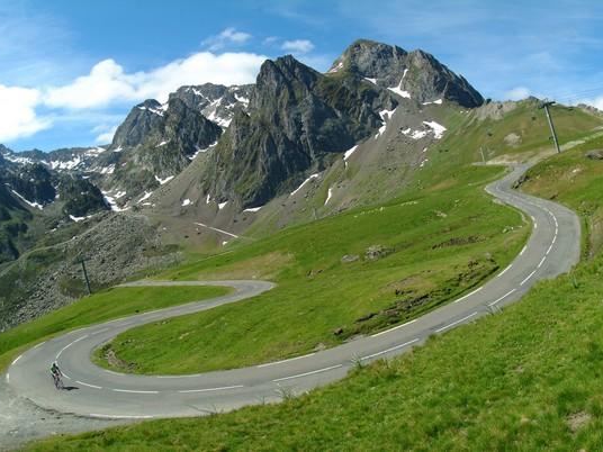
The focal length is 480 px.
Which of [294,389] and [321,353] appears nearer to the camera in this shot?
[294,389]

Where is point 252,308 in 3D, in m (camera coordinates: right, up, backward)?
(-5.80, -9.82, -56.78)

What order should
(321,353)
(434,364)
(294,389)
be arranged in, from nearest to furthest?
(434,364), (294,389), (321,353)

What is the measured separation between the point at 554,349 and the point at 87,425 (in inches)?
1213

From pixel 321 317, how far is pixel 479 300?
14.2 metres

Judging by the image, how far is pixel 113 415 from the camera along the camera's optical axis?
35.2 m

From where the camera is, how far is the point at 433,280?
45.2 m

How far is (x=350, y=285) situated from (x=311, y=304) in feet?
18.0

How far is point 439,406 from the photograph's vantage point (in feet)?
55.2

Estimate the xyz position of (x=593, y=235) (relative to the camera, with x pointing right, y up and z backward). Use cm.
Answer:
(2768, -92, -4541)

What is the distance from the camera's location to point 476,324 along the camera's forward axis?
27045 mm

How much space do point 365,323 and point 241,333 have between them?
47.8 ft

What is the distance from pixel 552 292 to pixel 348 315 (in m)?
20.6

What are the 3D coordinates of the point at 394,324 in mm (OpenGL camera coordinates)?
(7759, -8241, -40029)

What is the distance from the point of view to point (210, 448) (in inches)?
814

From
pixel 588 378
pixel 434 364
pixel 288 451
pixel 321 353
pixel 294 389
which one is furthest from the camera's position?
pixel 321 353

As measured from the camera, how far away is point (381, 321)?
1594 inches

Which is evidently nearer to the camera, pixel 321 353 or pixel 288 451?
pixel 288 451

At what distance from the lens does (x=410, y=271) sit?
51.5 metres

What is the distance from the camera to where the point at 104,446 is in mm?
24122

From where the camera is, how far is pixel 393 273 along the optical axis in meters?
52.9

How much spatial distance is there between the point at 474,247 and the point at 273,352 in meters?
31.0

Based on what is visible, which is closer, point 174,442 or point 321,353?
point 174,442
